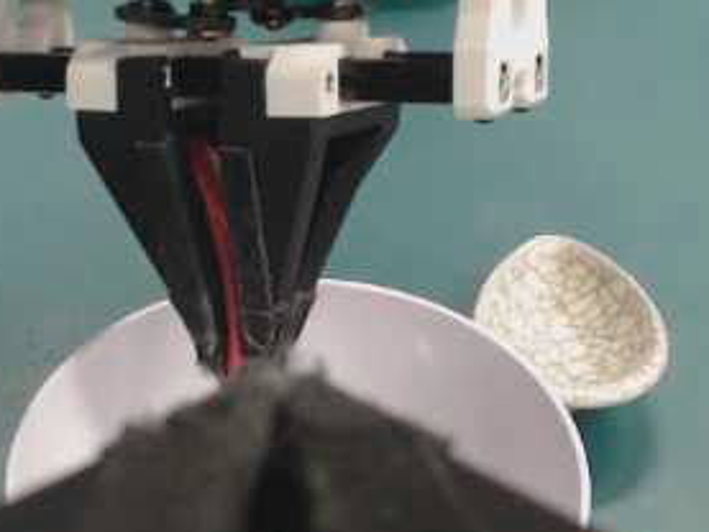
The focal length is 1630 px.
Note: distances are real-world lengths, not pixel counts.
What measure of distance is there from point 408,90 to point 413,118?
10.91 inches

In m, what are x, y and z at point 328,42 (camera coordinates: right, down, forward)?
(-0.006, -0.049, 0.363)

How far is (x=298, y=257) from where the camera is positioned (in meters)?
0.352

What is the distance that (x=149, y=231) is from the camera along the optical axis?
0.350 meters

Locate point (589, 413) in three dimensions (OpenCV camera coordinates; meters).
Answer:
(0.074, 0.047, 0.518)

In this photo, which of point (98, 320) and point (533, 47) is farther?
point (98, 320)

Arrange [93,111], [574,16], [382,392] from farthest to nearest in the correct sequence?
1. [574,16]
2. [382,392]
3. [93,111]

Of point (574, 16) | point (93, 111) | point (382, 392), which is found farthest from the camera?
point (574, 16)

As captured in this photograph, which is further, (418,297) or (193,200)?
(418,297)

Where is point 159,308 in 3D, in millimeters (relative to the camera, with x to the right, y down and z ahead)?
(-57, 12, 474)

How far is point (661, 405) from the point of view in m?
0.523

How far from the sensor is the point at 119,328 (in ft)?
1.542

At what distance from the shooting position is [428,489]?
79 millimetres

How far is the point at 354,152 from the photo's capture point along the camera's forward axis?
0.360 meters

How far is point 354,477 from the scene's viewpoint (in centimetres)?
8.2

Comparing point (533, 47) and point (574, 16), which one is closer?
point (533, 47)

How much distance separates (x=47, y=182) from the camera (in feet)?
1.955

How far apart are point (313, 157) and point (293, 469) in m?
0.253

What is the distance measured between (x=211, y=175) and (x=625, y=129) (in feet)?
1.075

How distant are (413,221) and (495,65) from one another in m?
0.245

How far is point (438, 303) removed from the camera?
1.773 feet

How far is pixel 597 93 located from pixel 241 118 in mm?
348

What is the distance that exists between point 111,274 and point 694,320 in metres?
0.199
